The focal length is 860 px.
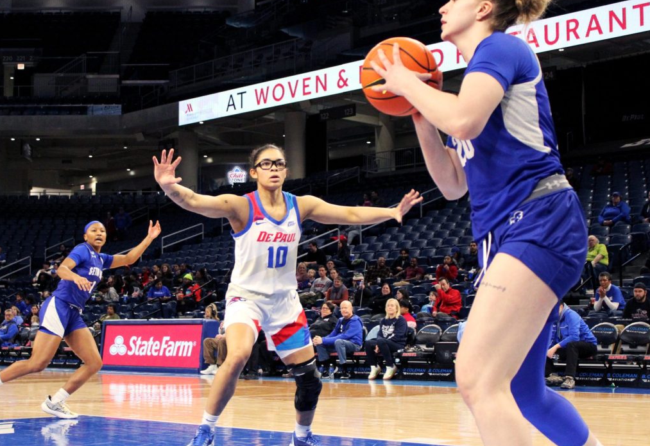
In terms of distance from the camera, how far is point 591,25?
2094 centimetres

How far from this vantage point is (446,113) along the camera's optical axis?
8.77ft

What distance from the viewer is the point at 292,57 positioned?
96.0 ft

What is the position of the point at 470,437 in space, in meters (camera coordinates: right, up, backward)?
(1.13, -1.67, -6.62)

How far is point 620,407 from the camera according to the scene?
29.4ft

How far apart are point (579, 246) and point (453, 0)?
3.20ft

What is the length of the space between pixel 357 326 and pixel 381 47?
36.0 feet

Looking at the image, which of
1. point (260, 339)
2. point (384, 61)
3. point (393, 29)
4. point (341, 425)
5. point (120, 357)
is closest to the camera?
point (384, 61)

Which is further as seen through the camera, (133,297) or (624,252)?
(133,297)

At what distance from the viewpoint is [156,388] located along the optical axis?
41.7ft

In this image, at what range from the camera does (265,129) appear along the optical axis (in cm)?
3864

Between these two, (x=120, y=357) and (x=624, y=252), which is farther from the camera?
(x=120, y=357)

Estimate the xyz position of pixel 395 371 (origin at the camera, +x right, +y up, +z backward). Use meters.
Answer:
(1.16, -2.44, -13.99)

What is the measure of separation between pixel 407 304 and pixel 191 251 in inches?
534

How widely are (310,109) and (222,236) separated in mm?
7220

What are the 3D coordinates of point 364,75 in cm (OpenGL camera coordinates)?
(16, 58, -338)

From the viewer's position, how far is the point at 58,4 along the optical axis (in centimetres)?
4378

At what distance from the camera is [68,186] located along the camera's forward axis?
47707 millimetres

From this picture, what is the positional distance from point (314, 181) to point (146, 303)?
1033cm

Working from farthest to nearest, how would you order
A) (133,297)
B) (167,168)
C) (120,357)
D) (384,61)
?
(133,297) → (120,357) → (167,168) → (384,61)

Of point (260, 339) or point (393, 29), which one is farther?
point (393, 29)

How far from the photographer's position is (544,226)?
2708 millimetres

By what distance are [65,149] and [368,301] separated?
1188 inches
